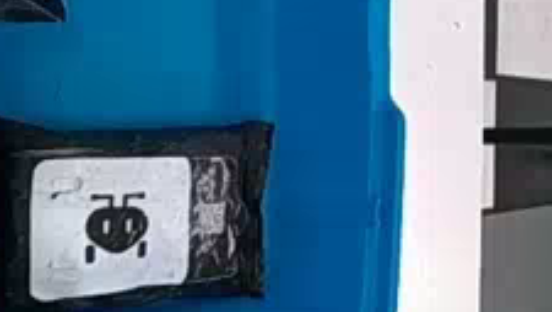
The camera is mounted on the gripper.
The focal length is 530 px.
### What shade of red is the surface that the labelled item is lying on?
It isn't red; it's blue.

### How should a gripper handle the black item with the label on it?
Grip it gently by its edges so its contents aren't crushed.

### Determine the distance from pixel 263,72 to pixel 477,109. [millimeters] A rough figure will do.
203mm.

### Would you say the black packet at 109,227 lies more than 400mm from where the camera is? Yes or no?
No.

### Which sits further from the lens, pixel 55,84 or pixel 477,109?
Pixel 477,109.

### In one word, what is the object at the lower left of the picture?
Packet

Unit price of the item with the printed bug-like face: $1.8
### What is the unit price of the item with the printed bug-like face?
$1.8 per unit

